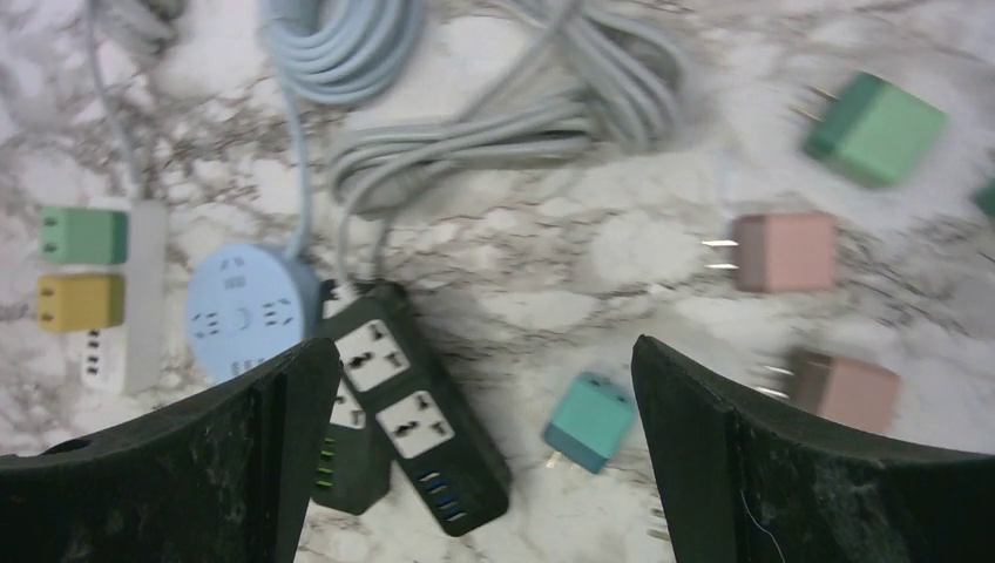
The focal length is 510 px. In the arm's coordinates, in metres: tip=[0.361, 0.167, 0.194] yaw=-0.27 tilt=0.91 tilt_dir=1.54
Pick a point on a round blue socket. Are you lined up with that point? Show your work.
Round blue socket: at (250, 290)
Where the gripper would land if lowered vertically: (580, 314)
Offset right in the picture ≈ -0.229 m
Offset up in the picture ≈ 0.018 m
Picture right, in the arm's axes = (cos(yaw), sin(yaw)) = (cos(-0.27), sin(-0.27)) = (0.964, -0.267)
Picture up, in the arm's axes = (-sin(yaw), cos(yaw)) = (0.267, 0.964)
Move = offset right × picture right + offset up × picture up = -0.229 × (0.964, -0.267) + 0.018 × (0.267, 0.964) = (-0.216, 0.078) m
New position = tip + move = (0.361, 0.167) + (-0.216, 0.078) = (0.145, 0.245) m
Distance to move = √((-0.216)² + 0.078²) = 0.230 m
Lined up (within 0.02 m)? 0.230 ≥ 0.02, so no
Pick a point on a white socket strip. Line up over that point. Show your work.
White socket strip: at (122, 348)
Where the gripper would land if lowered vertically: (580, 314)
Offset right in the picture ≈ -0.358 m
Offset up in the picture ≈ -0.027 m
Picture right, in the arm's axes = (cos(yaw), sin(yaw)) = (cos(-0.27), sin(-0.27)) = (0.964, -0.267)
Picture up, in the arm's axes = (-sin(yaw), cos(yaw)) = (0.267, 0.964)
Move = offset right × picture right + offset up × picture up = -0.358 × (0.964, -0.267) + (-0.027) × (0.267, 0.964) = (-0.352, 0.070) m
New position = tip + move = (0.361, 0.167) + (-0.352, 0.070) = (0.009, 0.237) m
Distance to move = √((-0.352)² + 0.070²) = 0.359 m
Lined up already (within 0.02 m)? 0.359 ≥ 0.02, so no
